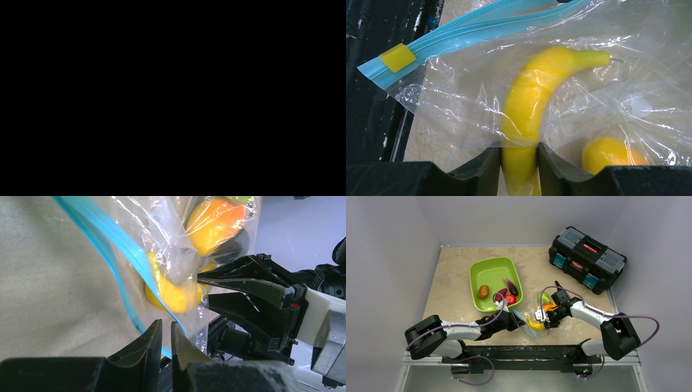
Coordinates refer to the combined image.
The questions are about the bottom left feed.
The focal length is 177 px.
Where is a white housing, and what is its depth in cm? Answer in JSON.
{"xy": [322, 308], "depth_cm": 15.5}
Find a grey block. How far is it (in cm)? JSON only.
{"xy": [328, 339], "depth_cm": 13.0}
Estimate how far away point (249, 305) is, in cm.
22.7
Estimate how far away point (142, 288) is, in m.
0.187
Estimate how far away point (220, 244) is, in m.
0.223
